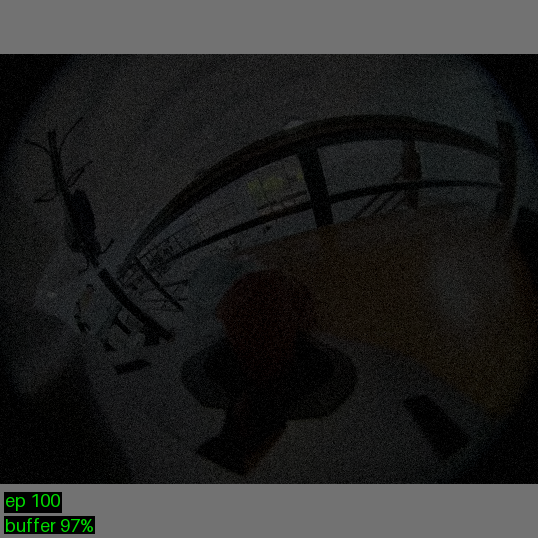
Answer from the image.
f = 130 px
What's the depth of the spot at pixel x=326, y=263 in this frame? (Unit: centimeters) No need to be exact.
21cm.
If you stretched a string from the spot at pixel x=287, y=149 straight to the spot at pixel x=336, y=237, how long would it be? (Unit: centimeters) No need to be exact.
28cm.
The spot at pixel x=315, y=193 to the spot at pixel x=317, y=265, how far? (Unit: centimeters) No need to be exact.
28cm.
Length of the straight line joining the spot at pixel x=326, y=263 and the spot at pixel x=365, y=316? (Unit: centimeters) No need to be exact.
11cm.
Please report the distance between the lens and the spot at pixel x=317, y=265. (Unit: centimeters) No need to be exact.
22cm.
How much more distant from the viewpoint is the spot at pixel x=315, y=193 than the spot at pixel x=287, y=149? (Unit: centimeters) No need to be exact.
8cm.
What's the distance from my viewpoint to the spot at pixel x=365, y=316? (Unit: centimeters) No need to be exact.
12cm.
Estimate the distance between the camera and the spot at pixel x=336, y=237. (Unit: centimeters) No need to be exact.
27cm.
